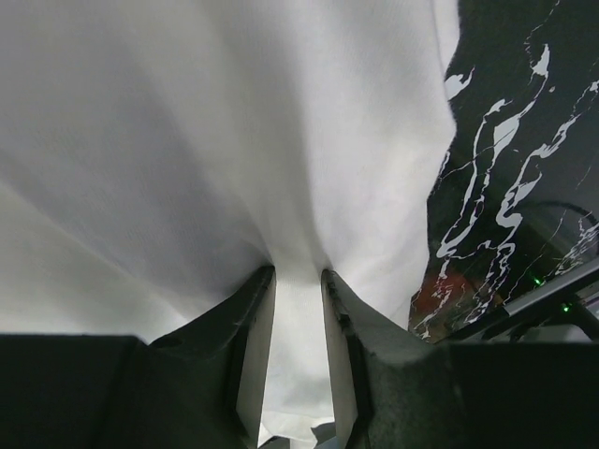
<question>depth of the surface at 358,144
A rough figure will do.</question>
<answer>117 mm.</answer>
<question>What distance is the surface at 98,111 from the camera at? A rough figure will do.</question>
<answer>80 mm.</answer>
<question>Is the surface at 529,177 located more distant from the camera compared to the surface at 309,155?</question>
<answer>Yes.</answer>
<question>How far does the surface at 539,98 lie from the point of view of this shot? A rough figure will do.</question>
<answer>147 mm.</answer>
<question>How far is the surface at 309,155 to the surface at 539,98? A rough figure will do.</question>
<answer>106 mm.</answer>
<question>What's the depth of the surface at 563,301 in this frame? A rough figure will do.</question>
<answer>415 mm.</answer>
